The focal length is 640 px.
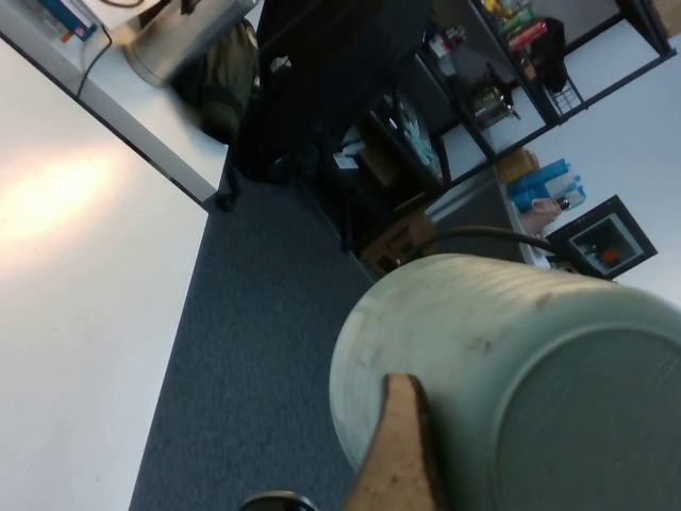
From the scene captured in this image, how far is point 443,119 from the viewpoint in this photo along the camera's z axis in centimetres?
342.1

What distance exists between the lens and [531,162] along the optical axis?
3048mm

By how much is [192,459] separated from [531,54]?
2.481 m

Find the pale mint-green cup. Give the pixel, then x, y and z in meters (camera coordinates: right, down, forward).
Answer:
(511, 373), at (0.027, 0.017, 0.099)

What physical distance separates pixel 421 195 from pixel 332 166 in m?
0.465

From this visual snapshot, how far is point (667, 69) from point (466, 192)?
3.699 ft

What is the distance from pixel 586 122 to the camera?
10.880 feet

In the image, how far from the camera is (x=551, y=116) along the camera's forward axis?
2970 mm

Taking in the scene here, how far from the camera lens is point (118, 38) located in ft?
3.268

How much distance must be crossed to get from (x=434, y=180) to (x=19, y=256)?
239.5 cm

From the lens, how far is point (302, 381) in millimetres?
2171

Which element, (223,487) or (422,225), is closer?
(223,487)

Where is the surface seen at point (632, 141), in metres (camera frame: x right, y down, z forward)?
(1.449, -0.603, 3.171)

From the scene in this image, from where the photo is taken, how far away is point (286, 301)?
2346mm

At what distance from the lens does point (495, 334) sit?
10.5cm

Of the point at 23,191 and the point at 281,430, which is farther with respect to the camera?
the point at 281,430

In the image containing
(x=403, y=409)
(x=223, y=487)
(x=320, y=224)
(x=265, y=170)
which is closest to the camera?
(x=403, y=409)

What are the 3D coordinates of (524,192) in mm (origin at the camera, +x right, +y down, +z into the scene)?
(885, -340, 3042)
